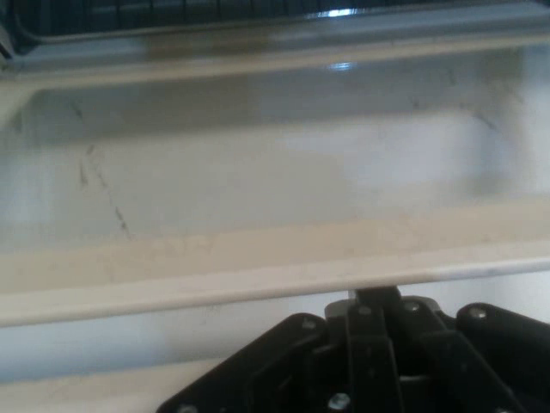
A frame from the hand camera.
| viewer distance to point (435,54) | 40cm. |
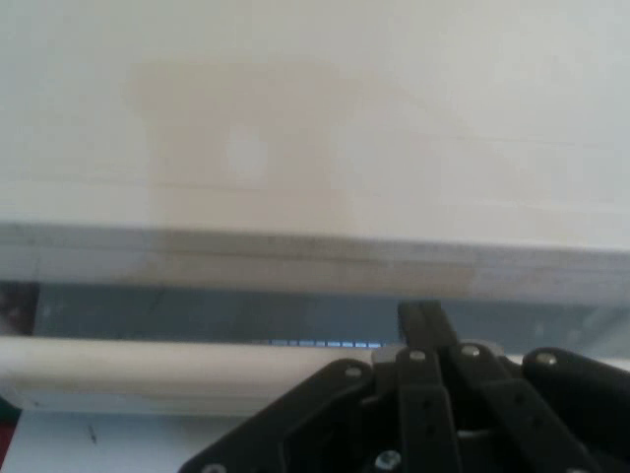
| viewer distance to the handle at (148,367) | 23cm. |
